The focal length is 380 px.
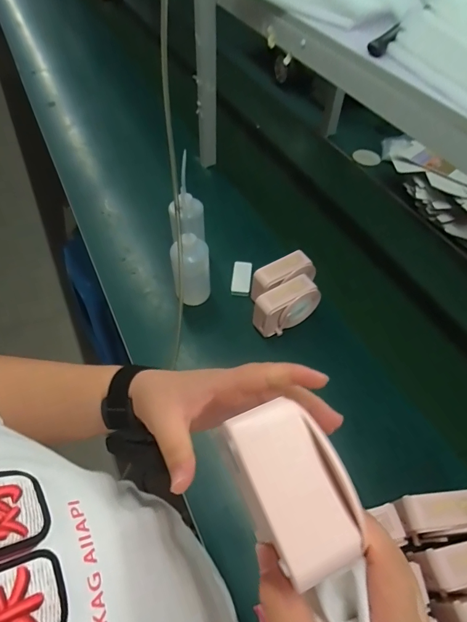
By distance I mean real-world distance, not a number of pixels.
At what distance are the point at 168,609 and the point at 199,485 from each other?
0.41 meters

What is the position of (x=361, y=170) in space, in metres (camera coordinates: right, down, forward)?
(0.374, -0.410, 1.115)

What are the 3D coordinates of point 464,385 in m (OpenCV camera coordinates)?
(0.414, 0.134, 0.686)

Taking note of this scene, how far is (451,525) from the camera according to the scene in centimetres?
50.9

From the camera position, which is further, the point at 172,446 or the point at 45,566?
the point at 172,446

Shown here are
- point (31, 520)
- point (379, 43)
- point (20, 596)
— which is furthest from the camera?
point (379, 43)

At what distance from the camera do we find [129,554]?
230 millimetres

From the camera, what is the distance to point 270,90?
152.1 cm

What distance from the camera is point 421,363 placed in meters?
0.70

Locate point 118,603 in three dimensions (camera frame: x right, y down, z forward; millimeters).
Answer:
(-61, 155, 203)

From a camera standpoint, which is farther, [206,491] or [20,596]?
[206,491]

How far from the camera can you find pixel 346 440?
2.283 feet

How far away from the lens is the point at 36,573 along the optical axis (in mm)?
181

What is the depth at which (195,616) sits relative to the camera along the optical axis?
0.28 meters

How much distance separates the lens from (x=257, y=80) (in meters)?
1.50

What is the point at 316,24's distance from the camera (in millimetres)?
597

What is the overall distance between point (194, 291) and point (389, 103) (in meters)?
0.49

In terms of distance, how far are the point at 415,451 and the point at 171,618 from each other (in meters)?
0.55

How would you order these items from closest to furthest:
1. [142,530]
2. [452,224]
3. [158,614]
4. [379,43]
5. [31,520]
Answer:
1. [31,520]
2. [158,614]
3. [142,530]
4. [379,43]
5. [452,224]

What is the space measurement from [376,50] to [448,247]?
585 millimetres

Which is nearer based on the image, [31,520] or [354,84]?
[31,520]

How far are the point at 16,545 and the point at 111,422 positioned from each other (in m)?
0.17

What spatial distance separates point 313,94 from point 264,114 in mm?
235
